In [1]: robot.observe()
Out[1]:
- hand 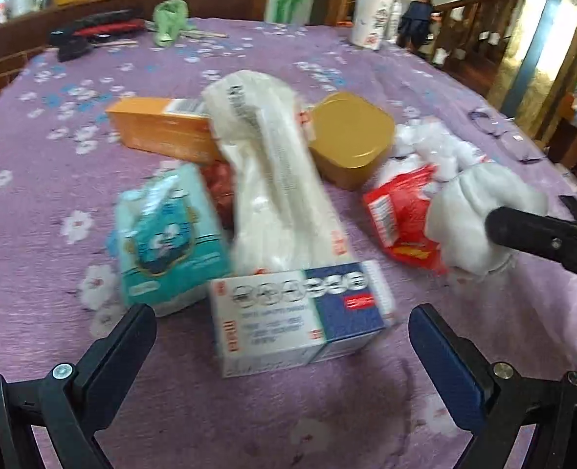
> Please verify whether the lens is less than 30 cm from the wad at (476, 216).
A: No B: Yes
B: Yes
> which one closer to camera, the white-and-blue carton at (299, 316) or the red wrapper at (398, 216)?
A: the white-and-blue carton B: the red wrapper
A: the white-and-blue carton
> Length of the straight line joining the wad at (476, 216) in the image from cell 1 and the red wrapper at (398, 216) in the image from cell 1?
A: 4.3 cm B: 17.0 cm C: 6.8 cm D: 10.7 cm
C: 6.8 cm
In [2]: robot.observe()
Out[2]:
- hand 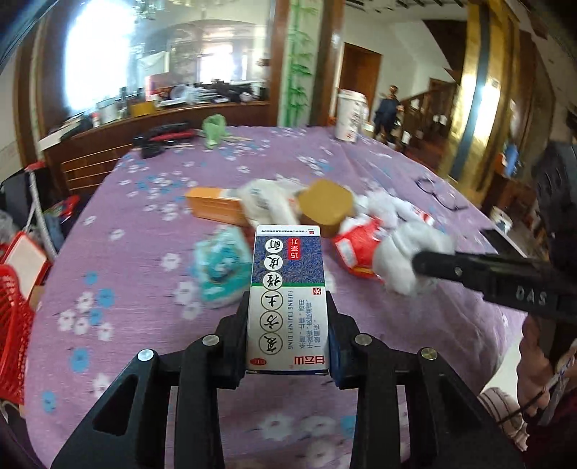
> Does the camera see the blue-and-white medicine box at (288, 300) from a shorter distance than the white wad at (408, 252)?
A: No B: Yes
B: Yes
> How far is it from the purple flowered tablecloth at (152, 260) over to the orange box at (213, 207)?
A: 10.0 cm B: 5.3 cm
A: 10.0 cm
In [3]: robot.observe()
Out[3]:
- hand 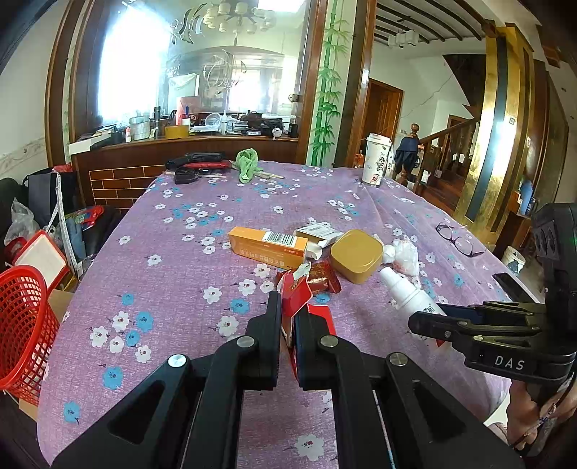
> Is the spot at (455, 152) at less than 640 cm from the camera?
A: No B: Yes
B: Yes
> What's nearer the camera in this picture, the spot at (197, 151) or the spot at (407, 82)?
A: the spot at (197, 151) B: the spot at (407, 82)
A: the spot at (197, 151)
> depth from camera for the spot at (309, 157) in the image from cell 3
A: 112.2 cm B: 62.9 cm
A: 112.2 cm
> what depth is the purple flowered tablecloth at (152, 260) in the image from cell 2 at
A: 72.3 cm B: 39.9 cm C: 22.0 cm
C: 22.0 cm
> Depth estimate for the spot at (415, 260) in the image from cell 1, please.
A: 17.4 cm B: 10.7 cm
A: 17.4 cm
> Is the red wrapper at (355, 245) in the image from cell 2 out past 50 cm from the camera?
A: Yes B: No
B: No
